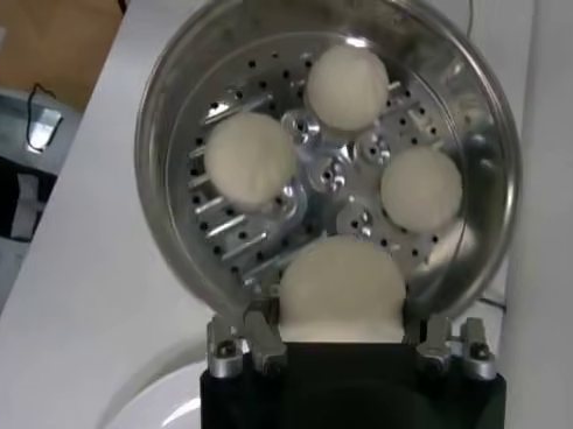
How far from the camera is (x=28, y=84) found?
1.289m

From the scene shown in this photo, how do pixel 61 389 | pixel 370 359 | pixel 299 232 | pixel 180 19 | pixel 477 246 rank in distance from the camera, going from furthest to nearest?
1. pixel 180 19
2. pixel 61 389
3. pixel 299 232
4. pixel 477 246
5. pixel 370 359

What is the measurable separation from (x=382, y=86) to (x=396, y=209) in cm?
10.8

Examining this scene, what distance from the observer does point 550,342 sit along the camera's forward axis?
0.411 meters

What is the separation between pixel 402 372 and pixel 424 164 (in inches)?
8.48

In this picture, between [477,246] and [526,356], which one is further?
[526,356]

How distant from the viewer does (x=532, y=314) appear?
0.448 m

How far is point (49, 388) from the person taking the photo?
43.5cm

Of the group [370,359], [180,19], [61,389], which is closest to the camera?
[370,359]

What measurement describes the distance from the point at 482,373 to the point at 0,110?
4.168 ft

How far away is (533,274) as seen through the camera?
0.462 meters

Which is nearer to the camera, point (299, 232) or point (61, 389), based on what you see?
point (299, 232)

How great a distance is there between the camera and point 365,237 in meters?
0.346

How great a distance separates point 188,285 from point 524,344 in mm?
423

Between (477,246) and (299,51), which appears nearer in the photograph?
(477,246)

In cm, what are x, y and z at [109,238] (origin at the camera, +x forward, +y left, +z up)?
(47.4, 21.0, -2.8)

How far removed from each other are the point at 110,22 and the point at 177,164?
1287mm

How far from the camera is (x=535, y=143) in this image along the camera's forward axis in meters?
0.524

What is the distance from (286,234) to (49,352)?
0.310 m

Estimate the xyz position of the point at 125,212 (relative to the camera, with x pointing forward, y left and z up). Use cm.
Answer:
(48.2, 19.4, 0.2)

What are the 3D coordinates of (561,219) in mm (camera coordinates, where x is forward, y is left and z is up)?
(440, -340, -6)

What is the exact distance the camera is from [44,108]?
40.91 inches

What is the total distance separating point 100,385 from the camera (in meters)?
0.440
